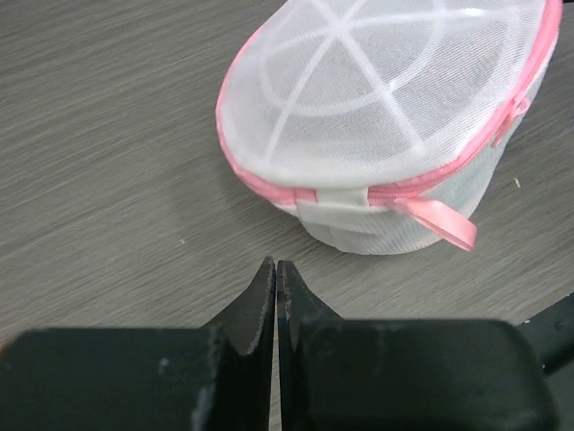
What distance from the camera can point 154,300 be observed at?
278 mm

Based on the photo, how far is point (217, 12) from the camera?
1.188ft

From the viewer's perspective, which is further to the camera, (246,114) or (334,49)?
(246,114)

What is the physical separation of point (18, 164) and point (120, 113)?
3.57 inches

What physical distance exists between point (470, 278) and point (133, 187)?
27.9 cm

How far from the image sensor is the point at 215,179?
1.018 ft

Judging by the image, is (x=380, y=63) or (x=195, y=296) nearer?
(x=380, y=63)

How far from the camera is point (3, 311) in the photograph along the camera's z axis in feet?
0.887

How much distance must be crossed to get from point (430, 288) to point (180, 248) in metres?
0.196

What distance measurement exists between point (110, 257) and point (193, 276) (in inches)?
2.60

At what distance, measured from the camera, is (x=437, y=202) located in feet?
0.517

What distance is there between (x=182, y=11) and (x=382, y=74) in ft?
0.912

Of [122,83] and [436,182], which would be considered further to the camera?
[122,83]

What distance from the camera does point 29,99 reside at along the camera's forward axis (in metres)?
0.324

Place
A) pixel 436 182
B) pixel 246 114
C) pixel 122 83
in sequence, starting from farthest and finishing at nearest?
1. pixel 122 83
2. pixel 246 114
3. pixel 436 182

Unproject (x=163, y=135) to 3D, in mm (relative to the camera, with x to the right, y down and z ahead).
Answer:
(-104, -68, 320)

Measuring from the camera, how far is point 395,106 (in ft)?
0.516

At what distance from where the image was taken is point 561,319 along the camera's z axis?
0.964ft

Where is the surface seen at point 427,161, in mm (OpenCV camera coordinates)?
(56, -22, 150)

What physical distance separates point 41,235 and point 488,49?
0.315 metres

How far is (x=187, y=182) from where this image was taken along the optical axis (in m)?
0.308

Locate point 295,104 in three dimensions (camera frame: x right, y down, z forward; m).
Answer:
(0.004, -0.052, 0.179)

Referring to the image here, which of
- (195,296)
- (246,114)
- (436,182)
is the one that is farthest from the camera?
(195,296)
